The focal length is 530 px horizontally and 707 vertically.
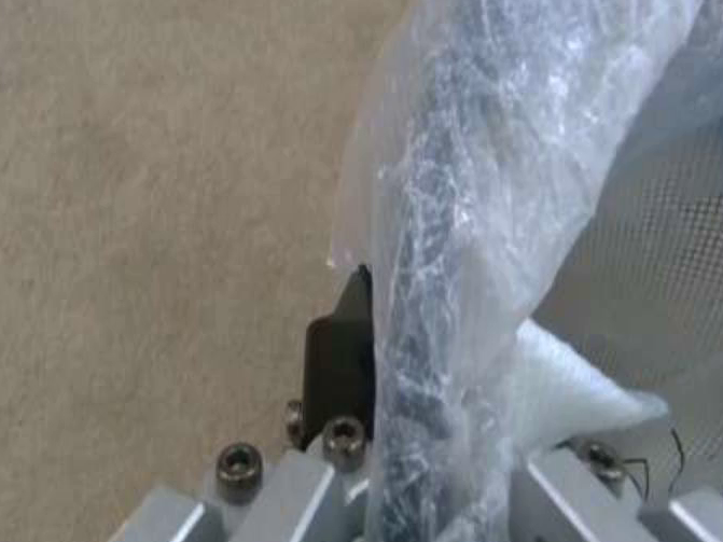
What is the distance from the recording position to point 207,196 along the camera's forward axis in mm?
464

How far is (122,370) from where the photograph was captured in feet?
1.306

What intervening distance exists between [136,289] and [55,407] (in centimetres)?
9.1

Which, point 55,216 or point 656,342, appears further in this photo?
point 55,216

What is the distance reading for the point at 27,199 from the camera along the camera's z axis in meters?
0.430

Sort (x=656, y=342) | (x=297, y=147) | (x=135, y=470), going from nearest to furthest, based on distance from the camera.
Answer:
(x=656, y=342)
(x=135, y=470)
(x=297, y=147)

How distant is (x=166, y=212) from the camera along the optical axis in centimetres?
45.1

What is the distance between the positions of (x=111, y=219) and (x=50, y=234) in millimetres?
49

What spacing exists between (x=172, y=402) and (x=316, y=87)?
26.7 centimetres

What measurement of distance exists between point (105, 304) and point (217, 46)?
0.225 meters

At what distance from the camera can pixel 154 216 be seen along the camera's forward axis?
44.8 centimetres

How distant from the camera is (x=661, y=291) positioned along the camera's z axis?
0.228 m

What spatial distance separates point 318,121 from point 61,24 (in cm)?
25.8

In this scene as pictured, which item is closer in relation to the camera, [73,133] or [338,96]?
[73,133]

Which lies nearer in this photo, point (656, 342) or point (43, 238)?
point (656, 342)

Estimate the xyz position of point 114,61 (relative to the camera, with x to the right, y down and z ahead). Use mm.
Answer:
(-235, -149, 495)

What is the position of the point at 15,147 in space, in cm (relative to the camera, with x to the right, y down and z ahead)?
(-30.2, -8.1, 44.5)

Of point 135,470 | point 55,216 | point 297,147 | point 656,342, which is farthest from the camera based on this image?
point 297,147

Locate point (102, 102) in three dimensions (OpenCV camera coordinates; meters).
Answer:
(-0.238, -0.116, 0.478)

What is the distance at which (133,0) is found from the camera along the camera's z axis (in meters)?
0.524

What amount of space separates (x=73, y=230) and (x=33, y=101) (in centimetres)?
11.1

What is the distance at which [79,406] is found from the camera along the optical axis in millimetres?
382

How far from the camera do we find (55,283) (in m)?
0.410
